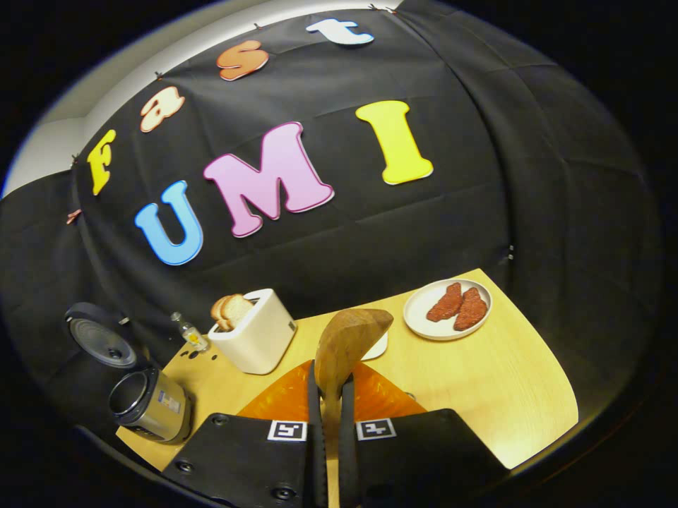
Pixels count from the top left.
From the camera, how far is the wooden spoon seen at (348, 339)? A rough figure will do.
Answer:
0.10m from the camera.
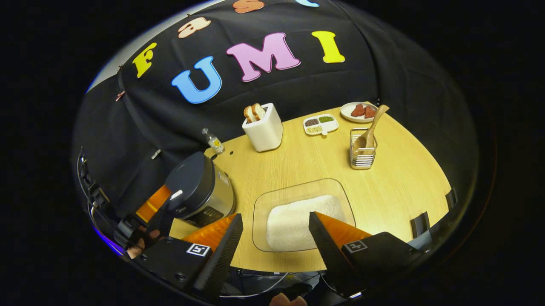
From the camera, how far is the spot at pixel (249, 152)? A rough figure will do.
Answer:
0.67m from the camera.
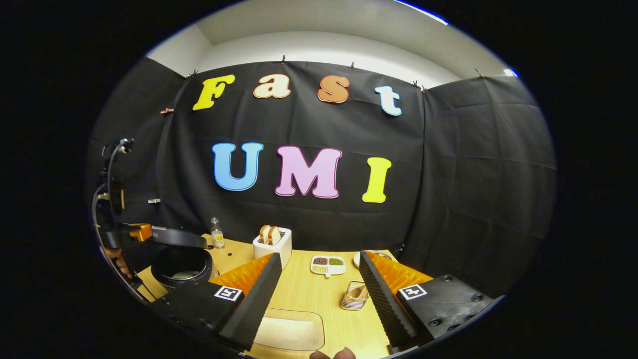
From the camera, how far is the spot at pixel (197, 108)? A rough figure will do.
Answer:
0.68m from the camera.
